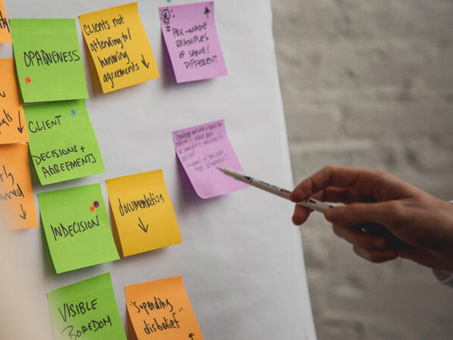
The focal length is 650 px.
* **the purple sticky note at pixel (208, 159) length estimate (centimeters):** 7.9
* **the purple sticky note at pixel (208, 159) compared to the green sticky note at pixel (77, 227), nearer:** green sticky note
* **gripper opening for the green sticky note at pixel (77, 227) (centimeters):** 7.4
